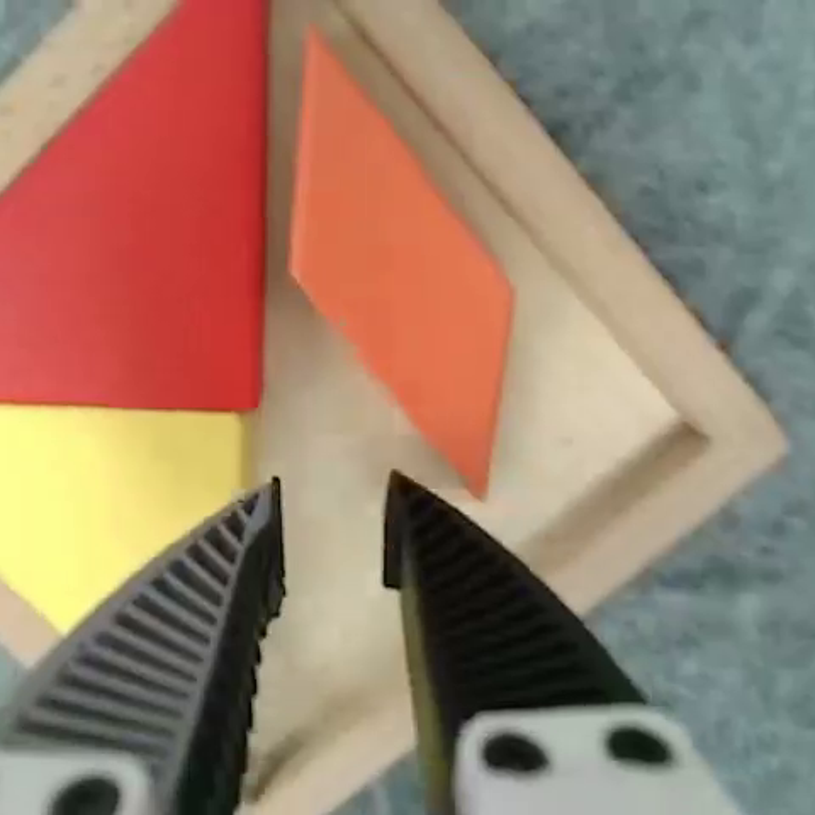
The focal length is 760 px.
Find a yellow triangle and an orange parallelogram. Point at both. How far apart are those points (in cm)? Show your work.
Yellow triangle: at (46, 494), depth: about 12.9 cm
Orange parallelogram: at (401, 281), depth: about 12.2 cm
Gap in the image plane: about 6.8 cm
Depth gap = 12.9 - 12.2 = 0.7 cm
Distance = sqrt(gap in the image plane^2 + depth gap^2) = sqrt(6.8^2 + 0.7^2) = 6.8 cm
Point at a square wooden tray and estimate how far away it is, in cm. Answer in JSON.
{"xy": [681, 447], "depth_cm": 13.3}
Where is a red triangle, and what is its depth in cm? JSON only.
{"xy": [114, 253], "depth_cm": 12.2}
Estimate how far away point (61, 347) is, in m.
0.124
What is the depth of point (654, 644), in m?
0.142
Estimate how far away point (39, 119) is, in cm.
12.0
